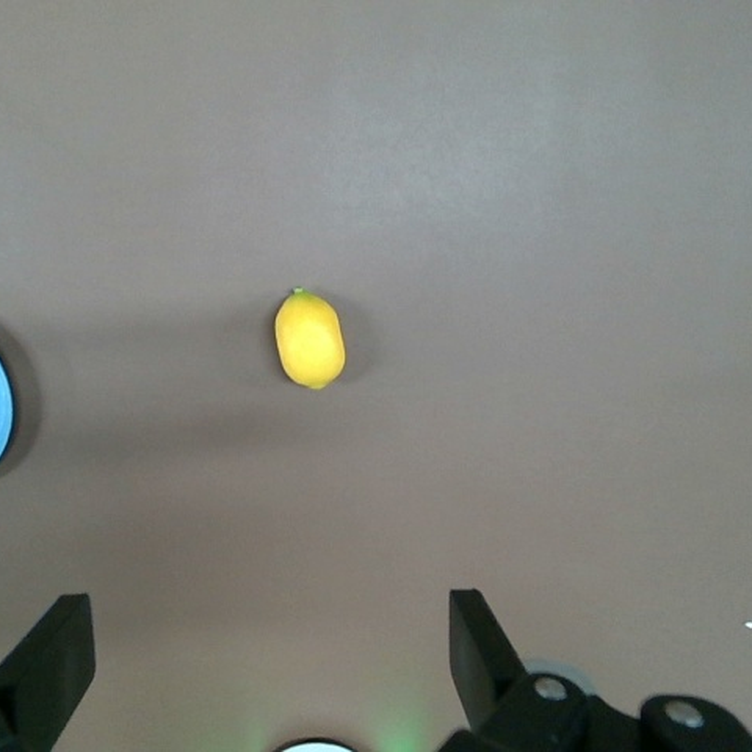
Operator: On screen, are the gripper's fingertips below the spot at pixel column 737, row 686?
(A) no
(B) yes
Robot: A
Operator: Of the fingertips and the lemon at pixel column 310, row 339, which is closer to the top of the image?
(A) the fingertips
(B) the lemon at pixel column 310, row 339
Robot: B
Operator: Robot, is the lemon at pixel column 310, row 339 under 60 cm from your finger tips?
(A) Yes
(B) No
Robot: A
